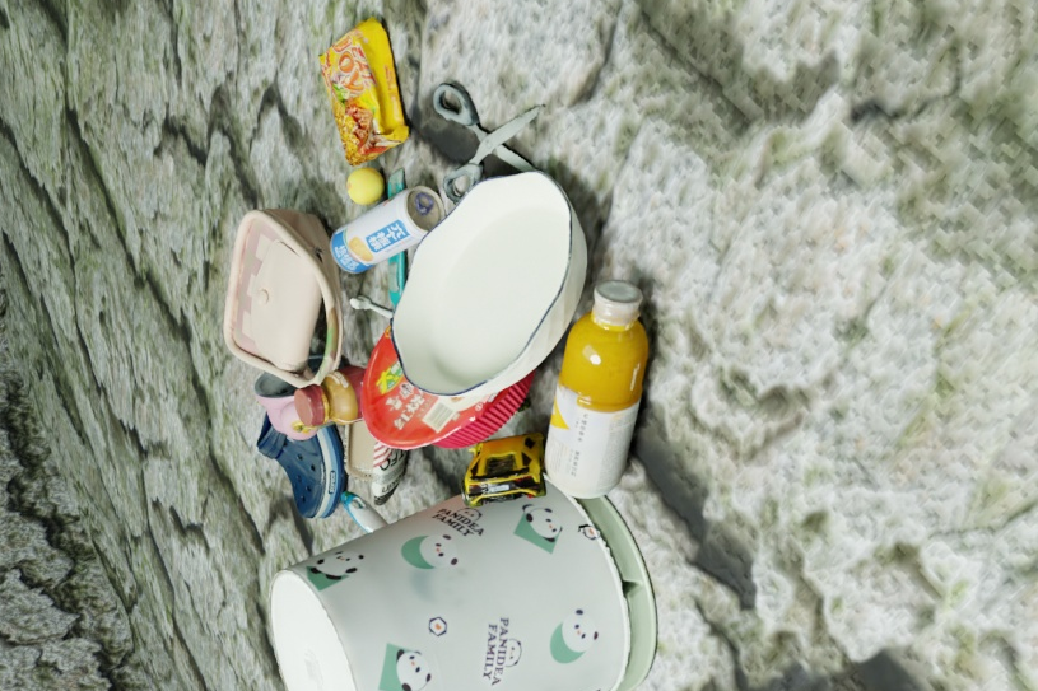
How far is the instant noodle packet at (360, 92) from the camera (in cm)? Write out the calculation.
Endpoints: (348, 31), (382, 153)
Real size ≈ 13.1 cm
Apparent size = √((382 − 348)² + (153 − 31)²) = 127 px
Focal length ≈ 1170 px
Depth = focal length × real size ÷ apparent size = 1170 × 13.1 ÷ 127 = 120.7 cm
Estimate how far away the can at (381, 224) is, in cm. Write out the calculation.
Endpoints: (334, 260), (442, 200)
Real size ≈ 12.5 cm
Apparent size = √((442 − 334)² + (260 − 200)²) = 124 px
Depth = focal length × real size ÷ apparent size = 1170 × 12.5 ÷ 124 = 117.9 cm
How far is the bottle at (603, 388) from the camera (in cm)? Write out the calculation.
Endpoints: (622, 281), (576, 498)
Real size ≈ 18.0 cm
Apparent size = √((622 − 576)² + (498 − 281)²) = 222 px
Depth = focal length × real size ÷ apparent size = 1170 × 18.0 ÷ 222 = 94.9 cm
